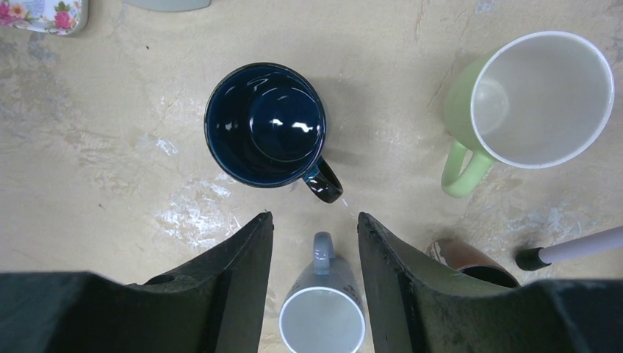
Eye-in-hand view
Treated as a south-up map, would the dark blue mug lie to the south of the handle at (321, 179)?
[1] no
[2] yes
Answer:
2
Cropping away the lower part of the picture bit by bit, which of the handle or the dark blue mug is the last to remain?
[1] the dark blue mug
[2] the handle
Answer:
1
